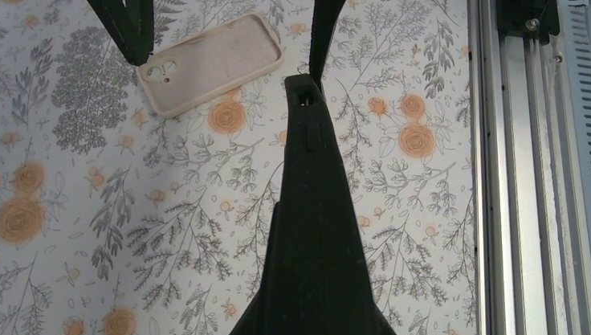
Please determine whether the spot at [118, 42] is closer to the camera than the metal rail at [526, 175]. Reply YES or NO.
YES
distance from camera to the spot at [250, 9]? No need to be exact. Answer in a sentence.
The scene depth at the spot at [250, 9] is 41 cm.
What distance is the beige phone case at [209, 63] from the camera at? No need to be exact. Answer in a sentence.
Relative to the camera, the beige phone case at [209, 63] sits at a depth of 39 cm.
How far does the spot at [124, 328] lie from the point of view of this shot? No need to be exact. Answer in a sentence.
In camera coordinates, the spot at [124, 328] has a depth of 31 cm.
Determine whether the spot at [250, 246] or the spot at [70, 11] is closer to the camera. Answer in a sentence.
Of the spot at [250, 246] and the spot at [70, 11], the shallower in depth is the spot at [250, 246].
